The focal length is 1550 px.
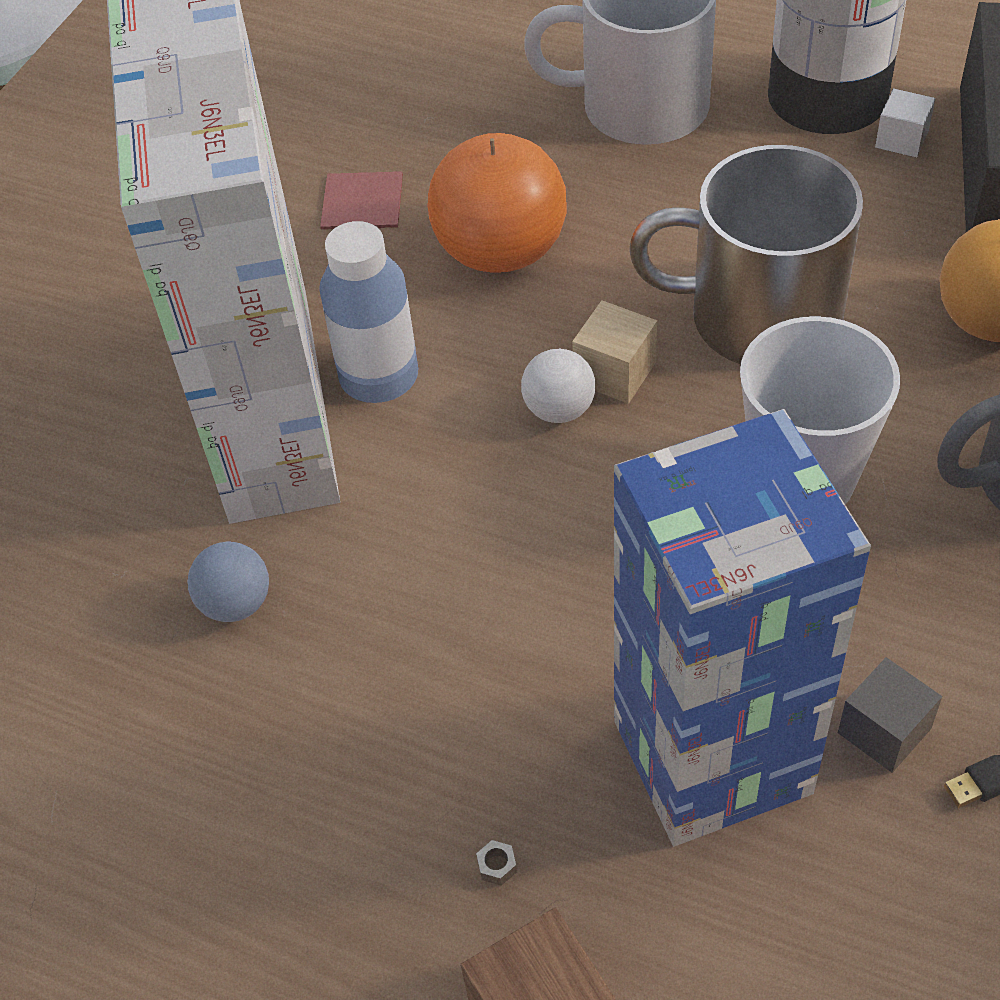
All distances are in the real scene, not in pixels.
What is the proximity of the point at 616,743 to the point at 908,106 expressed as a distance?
1.493 feet

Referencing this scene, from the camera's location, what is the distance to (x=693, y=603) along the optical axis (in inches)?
21.13

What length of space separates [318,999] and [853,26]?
2.017 ft

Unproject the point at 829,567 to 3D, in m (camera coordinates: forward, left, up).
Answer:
(0.549, -0.116, -0.024)

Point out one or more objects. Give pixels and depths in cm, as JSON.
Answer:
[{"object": "block", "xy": [617, 349], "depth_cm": 82.9}, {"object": "nut", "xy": [492, 852], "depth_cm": 69.4}]

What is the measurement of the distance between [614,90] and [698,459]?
1.454ft

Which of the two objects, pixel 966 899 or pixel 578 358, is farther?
pixel 578 358

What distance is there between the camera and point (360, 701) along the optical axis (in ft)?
2.459

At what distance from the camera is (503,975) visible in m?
0.620

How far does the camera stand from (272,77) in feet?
3.400

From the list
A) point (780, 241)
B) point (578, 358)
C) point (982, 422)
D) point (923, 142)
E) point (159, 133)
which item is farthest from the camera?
point (923, 142)

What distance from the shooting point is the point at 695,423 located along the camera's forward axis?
83.9cm

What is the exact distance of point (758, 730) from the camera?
24.89 inches

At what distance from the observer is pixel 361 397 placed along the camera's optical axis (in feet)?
2.822

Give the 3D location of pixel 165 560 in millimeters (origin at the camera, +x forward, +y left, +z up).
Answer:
(806, 173, -31)

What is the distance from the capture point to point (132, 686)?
76.2 cm

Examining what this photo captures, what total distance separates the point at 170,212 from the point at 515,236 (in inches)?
10.52

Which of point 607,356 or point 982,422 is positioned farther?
point 607,356
